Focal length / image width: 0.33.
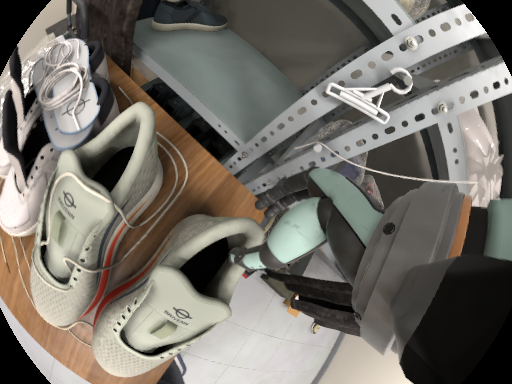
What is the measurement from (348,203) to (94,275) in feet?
0.746

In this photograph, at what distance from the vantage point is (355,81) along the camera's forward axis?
15.3 centimetres

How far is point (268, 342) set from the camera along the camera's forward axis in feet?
3.517

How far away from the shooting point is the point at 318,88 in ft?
0.613

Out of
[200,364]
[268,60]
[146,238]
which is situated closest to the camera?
[146,238]

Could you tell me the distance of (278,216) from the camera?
74.3 centimetres

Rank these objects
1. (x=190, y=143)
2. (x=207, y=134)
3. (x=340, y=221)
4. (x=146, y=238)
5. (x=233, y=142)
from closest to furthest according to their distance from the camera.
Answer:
(x=340, y=221) < (x=146, y=238) < (x=190, y=143) < (x=233, y=142) < (x=207, y=134)

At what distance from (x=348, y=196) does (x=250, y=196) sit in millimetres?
246

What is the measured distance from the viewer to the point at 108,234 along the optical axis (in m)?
0.127

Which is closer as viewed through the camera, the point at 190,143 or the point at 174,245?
the point at 174,245

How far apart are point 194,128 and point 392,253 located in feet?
2.395

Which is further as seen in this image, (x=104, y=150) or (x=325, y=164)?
(x=325, y=164)

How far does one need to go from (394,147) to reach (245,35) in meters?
0.764

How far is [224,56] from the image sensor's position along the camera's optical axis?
1.236 feet

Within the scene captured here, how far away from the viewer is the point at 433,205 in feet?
0.084

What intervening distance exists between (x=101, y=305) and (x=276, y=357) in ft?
5.787

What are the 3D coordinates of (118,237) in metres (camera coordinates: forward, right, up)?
(0.156, -0.170, -0.056)

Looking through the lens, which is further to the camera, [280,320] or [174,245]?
[280,320]

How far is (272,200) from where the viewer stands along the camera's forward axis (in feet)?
0.533

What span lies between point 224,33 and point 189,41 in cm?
18.1

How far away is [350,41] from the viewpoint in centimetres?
33.5

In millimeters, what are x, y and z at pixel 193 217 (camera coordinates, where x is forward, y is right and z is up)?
(213, -83, -34)

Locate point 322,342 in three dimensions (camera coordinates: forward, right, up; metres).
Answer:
(1.396, 0.828, -1.874)
